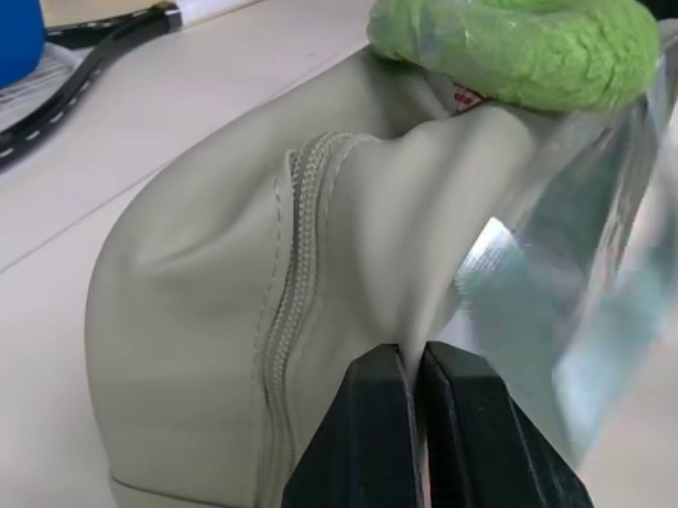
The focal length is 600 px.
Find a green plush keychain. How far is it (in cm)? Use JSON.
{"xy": [528, 44], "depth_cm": 12.4}
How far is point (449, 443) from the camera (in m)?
0.07
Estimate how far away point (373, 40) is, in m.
0.15
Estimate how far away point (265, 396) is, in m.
0.13
